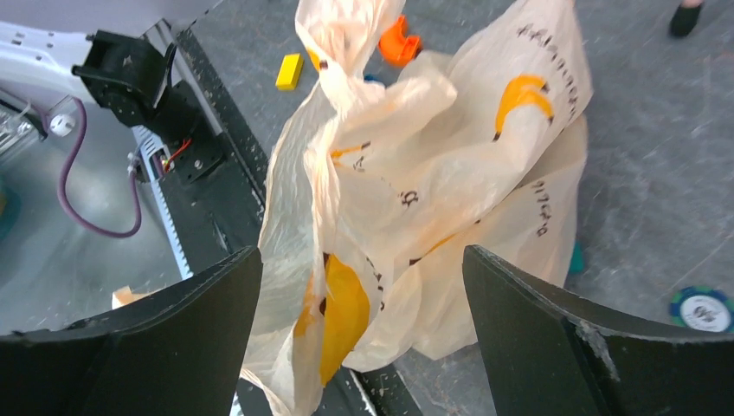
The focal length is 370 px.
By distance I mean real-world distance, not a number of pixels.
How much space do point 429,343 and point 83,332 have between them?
251 millimetres

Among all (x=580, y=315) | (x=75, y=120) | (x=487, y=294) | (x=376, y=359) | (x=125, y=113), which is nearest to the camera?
(x=580, y=315)

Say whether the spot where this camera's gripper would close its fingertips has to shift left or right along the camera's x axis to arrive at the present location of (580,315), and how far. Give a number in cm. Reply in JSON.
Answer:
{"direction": "right", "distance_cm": 4.6}

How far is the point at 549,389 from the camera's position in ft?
0.27

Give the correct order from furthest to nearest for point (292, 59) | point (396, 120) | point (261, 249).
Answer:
point (292, 59) → point (261, 249) → point (396, 120)

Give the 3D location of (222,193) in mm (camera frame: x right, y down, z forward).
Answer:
(-181, -20, 471)

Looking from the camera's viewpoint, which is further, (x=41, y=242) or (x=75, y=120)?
(x=75, y=120)

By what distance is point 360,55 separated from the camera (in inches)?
8.23

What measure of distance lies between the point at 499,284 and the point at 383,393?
0.26m

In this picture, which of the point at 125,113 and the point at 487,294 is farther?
the point at 125,113

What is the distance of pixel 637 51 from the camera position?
0.36 metres

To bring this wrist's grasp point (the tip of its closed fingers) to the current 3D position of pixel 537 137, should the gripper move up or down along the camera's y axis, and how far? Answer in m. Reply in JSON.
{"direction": "up", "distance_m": 0.058}

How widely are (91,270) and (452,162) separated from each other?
523 mm

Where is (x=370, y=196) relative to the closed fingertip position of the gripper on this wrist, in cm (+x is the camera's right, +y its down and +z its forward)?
(0.4, -2.4, 4.0)

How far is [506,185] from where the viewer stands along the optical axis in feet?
0.66

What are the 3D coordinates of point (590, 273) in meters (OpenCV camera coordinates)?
(0.184, 0.052, 0.302)

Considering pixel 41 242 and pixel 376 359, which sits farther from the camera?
pixel 41 242

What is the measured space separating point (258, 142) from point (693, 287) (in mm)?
464

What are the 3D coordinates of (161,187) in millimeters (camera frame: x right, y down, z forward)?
(-282, -30, 515)

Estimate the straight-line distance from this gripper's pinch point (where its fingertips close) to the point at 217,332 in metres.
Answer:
0.06

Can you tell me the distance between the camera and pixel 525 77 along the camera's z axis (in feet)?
0.75

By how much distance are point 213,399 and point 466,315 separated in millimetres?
200

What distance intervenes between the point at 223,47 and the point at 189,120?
0.17 meters

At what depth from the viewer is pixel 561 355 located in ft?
0.25

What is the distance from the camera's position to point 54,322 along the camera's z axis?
0.49 m

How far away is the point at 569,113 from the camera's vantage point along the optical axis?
9.36 inches

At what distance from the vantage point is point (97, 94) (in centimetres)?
42.2
